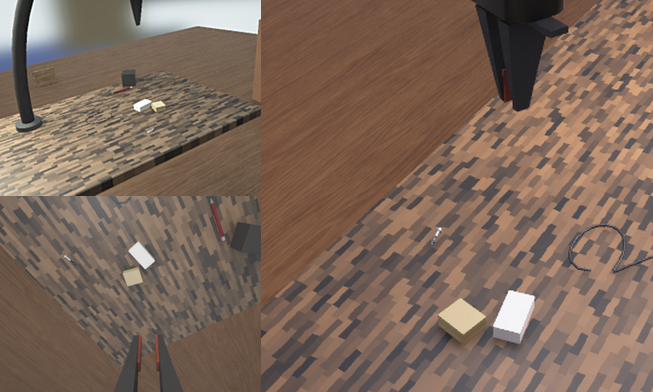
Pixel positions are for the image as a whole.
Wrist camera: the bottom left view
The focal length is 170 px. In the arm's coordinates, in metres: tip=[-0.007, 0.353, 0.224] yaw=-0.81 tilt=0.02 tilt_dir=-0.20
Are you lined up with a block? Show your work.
Block: pixel (141, 254)
Going straight down, the gripper lands at: (145, 259)
Gap right in the picture ≈ -0.009 m
Gap up in the picture ≈ 0.012 m
Picture right, in the arm's axes = (cos(yaw), sin(yaw)) = (cos(-0.81), sin(-0.81)) = (0.689, -0.724)
Picture up, in the arm's axes = (-sin(yaw), cos(yaw)) = (0.724, 0.689)
Move = gap right × picture right + gap up × picture up = -0.009 × (0.689, -0.724) + 0.012 × (0.724, 0.689) = (0.002, 0.015) m
New position = tip + move = (-0.007, 0.353) + (0.002, 0.015) = (-0.005, 0.368) m
Distance to move = √(0.002² + 0.015²) = 0.015 m
Lined up (within 0.02 m)? 0.015 < 0.02, so yes
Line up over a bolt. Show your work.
Bolt: pixel (69, 260)
Going straight down, the gripper lands at: (145, 259)
Gap right in the picture ≈ -0.185 m
Gap up in the picture ≈ -0.001 m
Picture right, in the arm's axes = (cos(yaw), sin(yaw)) = (cos(-0.81), sin(-0.81)) = (0.689, -0.724)
Picture up, in the arm's axes = (-sin(yaw), cos(yaw)) = (0.724, 0.689)
Move = gap right × picture right + gap up × picture up = -0.185 × (0.689, -0.724) + (-0.001) × (0.724, 0.689) = (-0.128, 0.133) m
New position = tip + move = (-0.007, 0.353) + (-0.128, 0.133) = (-0.135, 0.486) m
Distance to move = √((-0.128)² + 0.133²) = 0.185 m
Already lined up (within 0.02 m)? 0.185 ≥ 0.02, so no
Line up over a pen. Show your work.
Pen: pixel (217, 219)
Going straight down, the gripper lands at: (145, 259)
Gap right in the picture ≈ 0.167 m
Gap up in the picture ≈ 0.087 m
Picture right, in the arm's axes = (cos(yaw), sin(yaw)) = (cos(-0.81), sin(-0.81)) = (0.689, -0.724)
Picture up, in the arm's axes = (-sin(yaw), cos(yaw)) = (0.724, 0.689)
Move = gap right × picture right + gap up × picture up = 0.167 × (0.689, -0.724) + 0.087 × (0.724, 0.689) = (0.178, -0.061) m
New position = tip + move = (-0.007, 0.353) + (0.178, -0.061) = (0.171, 0.292) m
Distance to move = √(0.178² + (-0.061)²) = 0.188 m
Already lined up (within 0.02 m)? 0.188 ≥ 0.02, so no
